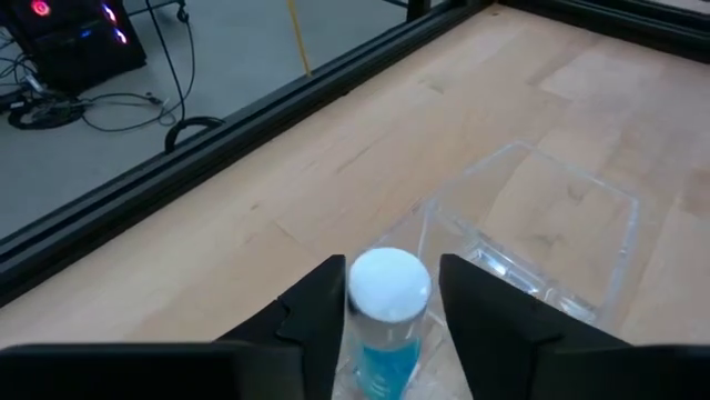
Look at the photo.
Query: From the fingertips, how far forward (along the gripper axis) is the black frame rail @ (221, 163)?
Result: The along-axis distance from the fingertips to the black frame rail @ (221, 163) works out to 15.3 centimetres.
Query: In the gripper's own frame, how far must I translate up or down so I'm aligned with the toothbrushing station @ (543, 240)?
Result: In the gripper's frame, the vertical correction needed to align with the toothbrushing station @ (543, 240) is 4.1 centimetres down.
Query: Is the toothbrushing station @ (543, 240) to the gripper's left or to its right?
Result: With respect to the fingers, the toothbrushing station @ (543, 240) is located on the right.
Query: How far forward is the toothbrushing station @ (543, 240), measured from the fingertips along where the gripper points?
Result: Ignoring sideways offset, the toothbrushing station @ (543, 240) is ahead of the fingertips along the tool axis by 10.2 centimetres.
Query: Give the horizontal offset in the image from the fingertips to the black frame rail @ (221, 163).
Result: To be in line with the black frame rail @ (221, 163), the fingertips should slide 10.8 centimetres to the left.
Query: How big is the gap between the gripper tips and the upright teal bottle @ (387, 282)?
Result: Right now, the upright teal bottle @ (387, 282) is 1.7 centimetres from the gripper tips.
